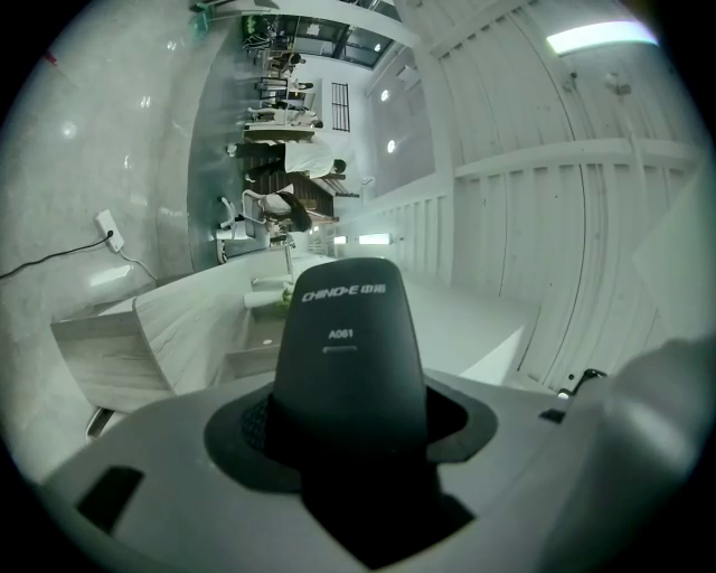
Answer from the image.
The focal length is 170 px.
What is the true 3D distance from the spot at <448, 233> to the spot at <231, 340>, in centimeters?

About 209.8 centimeters, straight-line.

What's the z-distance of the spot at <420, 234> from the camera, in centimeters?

237.8 centimeters or so.

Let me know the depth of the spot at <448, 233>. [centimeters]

Depth: 172.0 centimeters.

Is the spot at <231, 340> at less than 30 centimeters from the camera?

no

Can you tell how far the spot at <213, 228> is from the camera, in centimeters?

Roughly 130.5 centimeters from the viewpoint.

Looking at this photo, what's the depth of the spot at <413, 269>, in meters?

Maybe 2.623 meters.

